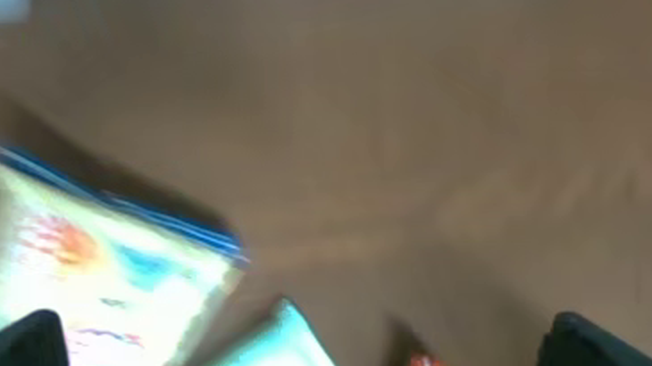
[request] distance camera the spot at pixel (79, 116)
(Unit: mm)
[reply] Close to 326 mm.
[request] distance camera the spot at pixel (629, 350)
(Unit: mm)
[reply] Close to 81 mm.
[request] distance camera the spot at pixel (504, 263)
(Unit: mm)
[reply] Close to 440 mm.
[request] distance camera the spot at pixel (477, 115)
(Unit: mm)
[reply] Close to 461 mm.
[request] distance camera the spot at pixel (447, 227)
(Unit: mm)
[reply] Close to 425 mm.
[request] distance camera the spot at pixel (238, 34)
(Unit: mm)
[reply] Close to 382 mm.
